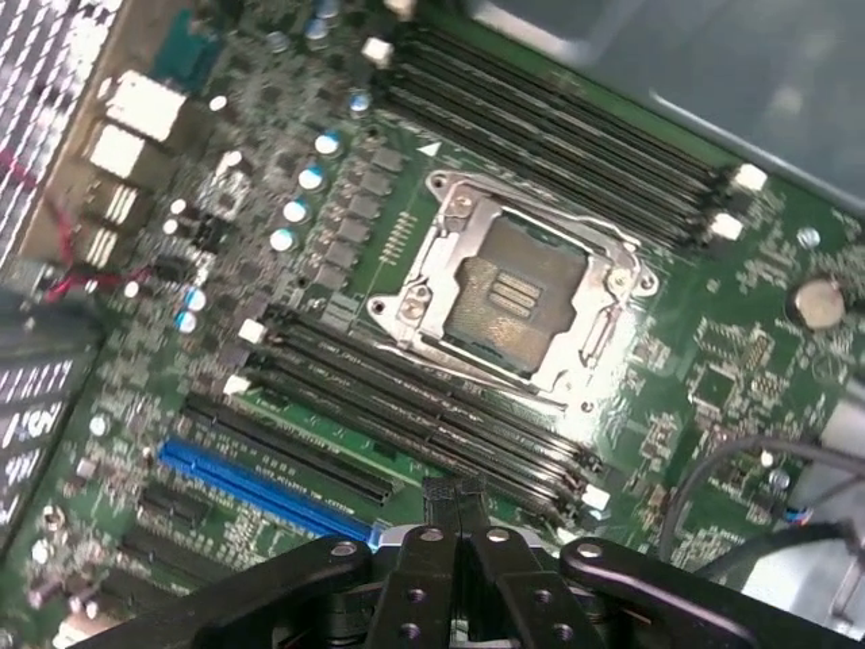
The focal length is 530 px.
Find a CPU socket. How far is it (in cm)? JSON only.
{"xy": [511, 298], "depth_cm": 21.4}
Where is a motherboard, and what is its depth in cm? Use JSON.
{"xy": [422, 256], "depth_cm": 21.2}
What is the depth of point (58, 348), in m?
0.19
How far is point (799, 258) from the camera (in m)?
0.22
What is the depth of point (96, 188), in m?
0.20
